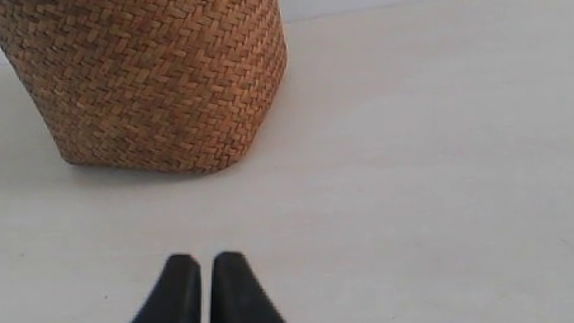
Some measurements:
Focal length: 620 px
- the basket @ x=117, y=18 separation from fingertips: 11.0in
